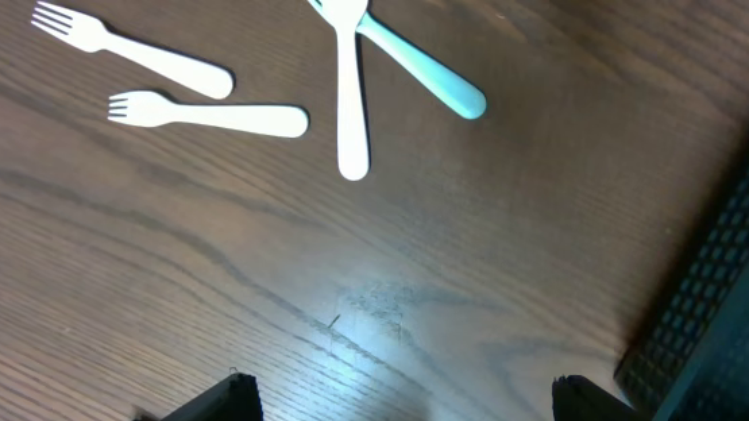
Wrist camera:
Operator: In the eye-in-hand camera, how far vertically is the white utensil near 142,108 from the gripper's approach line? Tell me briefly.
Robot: 18 millimetres up in the wrist view.
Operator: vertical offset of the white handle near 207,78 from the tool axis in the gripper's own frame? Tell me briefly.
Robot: It's 39 millimetres up.
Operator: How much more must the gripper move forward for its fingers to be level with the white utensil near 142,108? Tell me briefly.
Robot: Roughly 277 millimetres.
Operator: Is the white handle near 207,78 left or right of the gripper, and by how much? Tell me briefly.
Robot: Estimate: 147 millimetres left.
